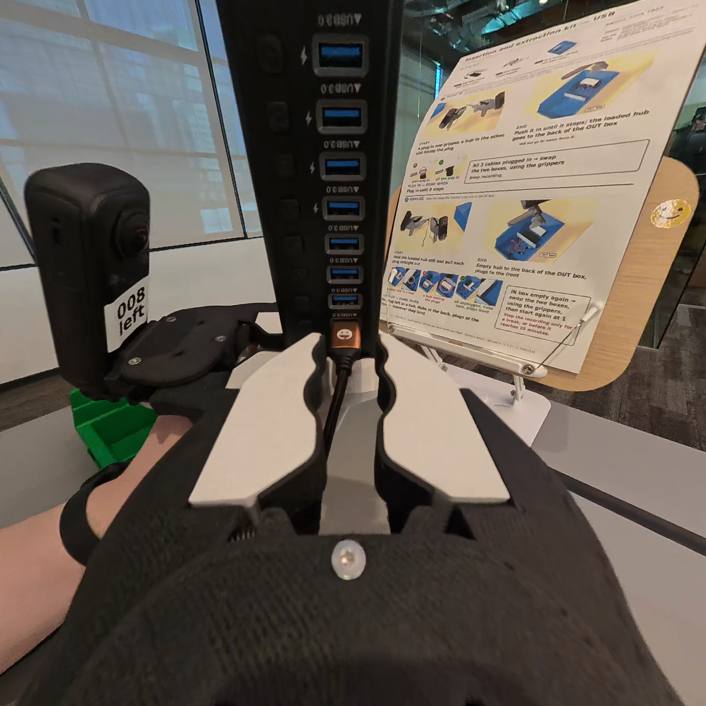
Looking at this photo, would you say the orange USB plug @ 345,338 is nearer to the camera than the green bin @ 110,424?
yes
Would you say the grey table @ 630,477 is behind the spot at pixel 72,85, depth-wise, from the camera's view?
no
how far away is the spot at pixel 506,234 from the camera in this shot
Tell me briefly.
35 centimeters, roughly.
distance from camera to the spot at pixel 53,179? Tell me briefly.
Depth: 11 centimeters.
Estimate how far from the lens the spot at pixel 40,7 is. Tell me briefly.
Roughly 176 centimeters from the viewpoint.
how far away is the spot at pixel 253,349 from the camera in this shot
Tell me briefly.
Maybe 20 centimeters.
